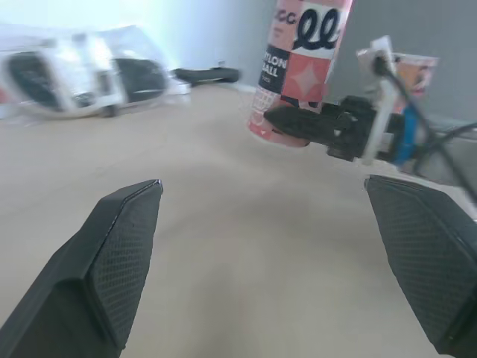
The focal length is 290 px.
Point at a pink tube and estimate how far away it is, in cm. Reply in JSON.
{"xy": [307, 31], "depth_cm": 28.1}
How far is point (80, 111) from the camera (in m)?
0.45
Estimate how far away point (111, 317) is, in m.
0.06
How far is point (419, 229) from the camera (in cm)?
7.1
